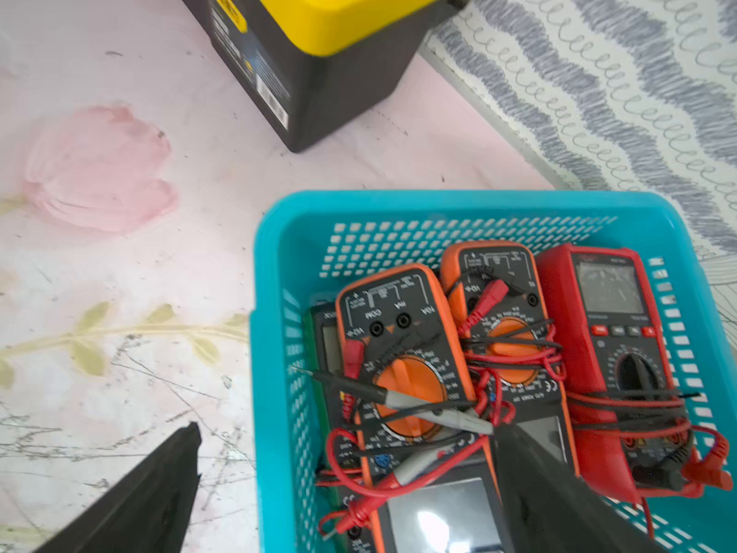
**Question:** distance from camera to the basket at pixel column 438, row 203? [mm] Roughly is fine. Just the number.
**Answer:** 204

**Question:** Estimate how far the basket at pixel column 438, row 203 sits to the left or right of the gripper tips. [mm] Roughly is fine.
**Answer:** right by 60

**Question:** In the wrist-mounted camera's frame, is an up or a down shift needed to point at the basket at pixel column 438, row 203?
**Answer:** up

